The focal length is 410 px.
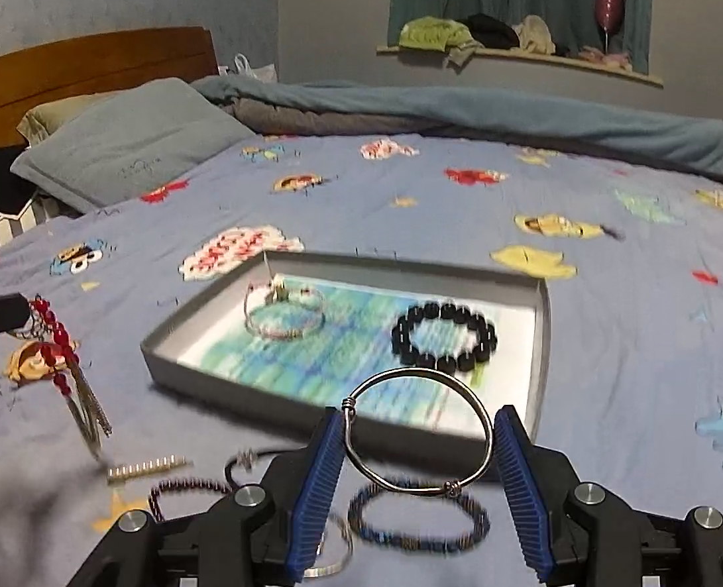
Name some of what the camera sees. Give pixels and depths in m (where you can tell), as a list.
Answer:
- black bead bracelet [444,337]
- silver bangle [419,432]
- grey tray [544,342]: 0.260 m
- small comb-like clip [148,468]: 0.225 m
- tassel [87,408]
- blue bead bracelet [419,523]

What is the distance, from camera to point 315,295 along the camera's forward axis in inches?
15.82

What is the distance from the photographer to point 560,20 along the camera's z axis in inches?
79.85

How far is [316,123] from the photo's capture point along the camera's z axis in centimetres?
118.8

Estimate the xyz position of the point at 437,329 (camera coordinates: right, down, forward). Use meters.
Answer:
(0.063, 0.030, 0.335)

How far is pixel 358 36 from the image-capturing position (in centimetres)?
205.1

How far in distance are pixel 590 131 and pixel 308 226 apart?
0.862m

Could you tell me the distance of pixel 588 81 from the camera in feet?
5.726

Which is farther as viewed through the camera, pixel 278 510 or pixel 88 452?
pixel 88 452

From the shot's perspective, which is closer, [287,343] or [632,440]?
[632,440]

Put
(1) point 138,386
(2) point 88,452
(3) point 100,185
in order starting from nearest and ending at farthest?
(2) point 88,452 → (1) point 138,386 → (3) point 100,185

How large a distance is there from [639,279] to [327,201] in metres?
0.484

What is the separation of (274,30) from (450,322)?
2.491 m

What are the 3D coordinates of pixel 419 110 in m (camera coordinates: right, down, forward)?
(0.155, -0.538, 1.105)

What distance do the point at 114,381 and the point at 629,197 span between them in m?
0.825

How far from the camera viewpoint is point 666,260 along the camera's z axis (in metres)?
0.413

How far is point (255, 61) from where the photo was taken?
2.015 meters

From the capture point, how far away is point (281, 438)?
9.71 inches
